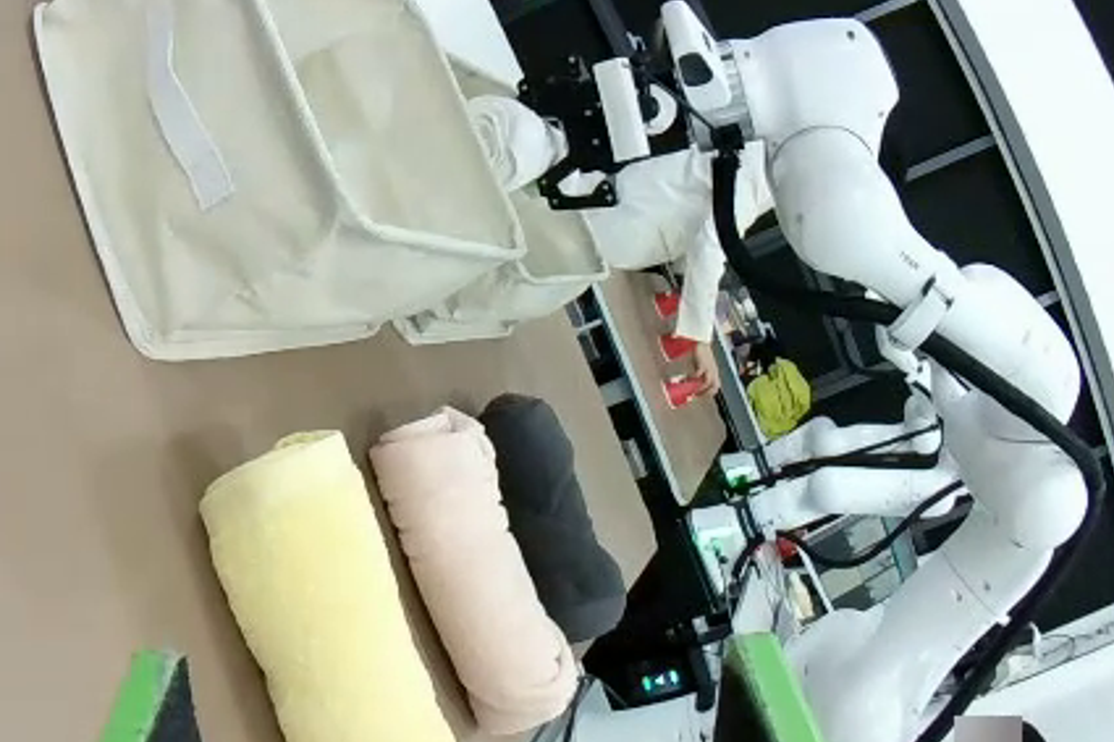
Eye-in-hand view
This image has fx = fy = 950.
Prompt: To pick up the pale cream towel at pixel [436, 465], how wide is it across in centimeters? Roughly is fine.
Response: 7 cm

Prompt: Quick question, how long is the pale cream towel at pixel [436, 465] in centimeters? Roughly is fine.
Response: 21 cm

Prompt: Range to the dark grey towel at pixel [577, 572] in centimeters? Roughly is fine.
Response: 75 cm

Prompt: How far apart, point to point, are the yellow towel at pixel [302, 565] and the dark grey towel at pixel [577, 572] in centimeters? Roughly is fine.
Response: 37 cm

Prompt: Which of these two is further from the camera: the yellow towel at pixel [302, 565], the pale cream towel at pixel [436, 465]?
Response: the pale cream towel

